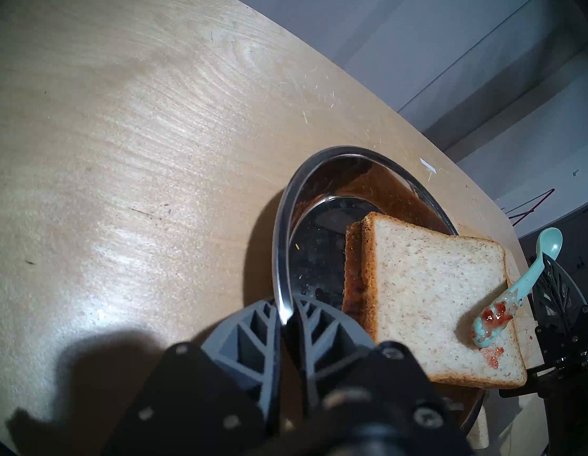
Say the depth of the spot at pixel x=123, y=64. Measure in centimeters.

14.6 centimeters

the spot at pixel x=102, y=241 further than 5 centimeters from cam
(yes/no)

Yes

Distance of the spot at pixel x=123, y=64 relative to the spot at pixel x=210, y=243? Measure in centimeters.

13.5 centimeters

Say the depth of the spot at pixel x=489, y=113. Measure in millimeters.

1766 millimeters

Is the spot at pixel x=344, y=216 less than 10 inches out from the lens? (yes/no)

Yes

